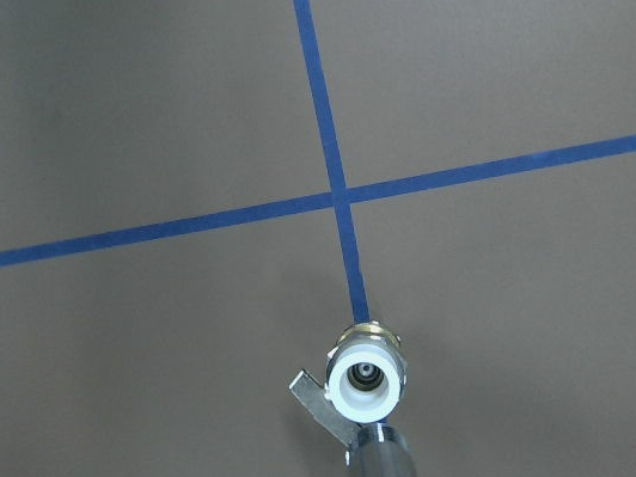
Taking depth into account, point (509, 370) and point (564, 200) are 11.0 centimetres apart.
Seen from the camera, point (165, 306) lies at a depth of 36.3 centimetres.
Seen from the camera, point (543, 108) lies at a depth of 33.5 centimetres.
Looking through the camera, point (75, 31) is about 37.0 centimetres away.
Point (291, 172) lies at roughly 35.4 centimetres from the camera.
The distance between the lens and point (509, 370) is 33.8 centimetres.
